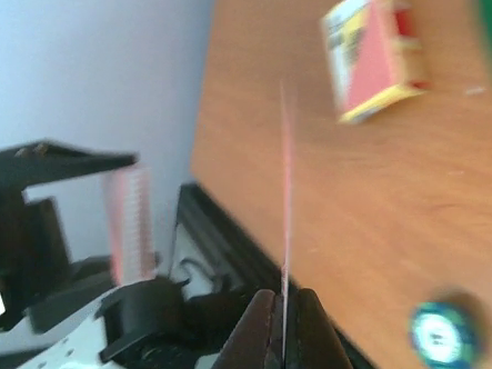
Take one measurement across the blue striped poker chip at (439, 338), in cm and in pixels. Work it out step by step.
True size ≈ 3.9 cm
Endpoints: (411, 338), (477, 338)
Size in pixels = 477 − 411 = 66 px
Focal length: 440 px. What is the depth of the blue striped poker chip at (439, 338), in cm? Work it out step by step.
Distance from the camera = focal length × true size / size in pixels = 440 × 3.9 / 66 = 26.0 cm
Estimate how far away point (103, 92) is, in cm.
62.6
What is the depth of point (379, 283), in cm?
31.4
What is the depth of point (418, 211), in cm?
28.6
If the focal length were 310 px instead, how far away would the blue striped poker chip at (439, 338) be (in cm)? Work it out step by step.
Distance from the camera = focal length × true size / size in pixels = 310 × 3.9 / 66 = 18.3 cm
